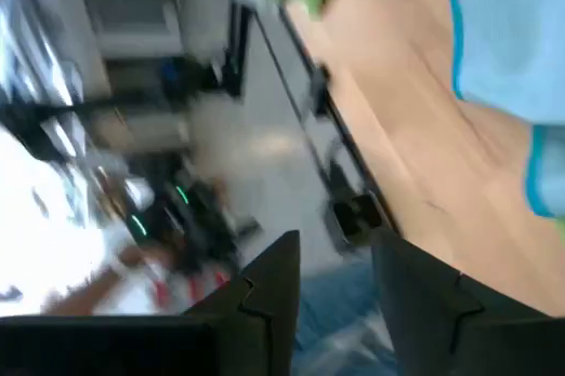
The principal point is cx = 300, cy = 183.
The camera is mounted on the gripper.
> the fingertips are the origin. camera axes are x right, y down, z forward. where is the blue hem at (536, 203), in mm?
87, -11, 36
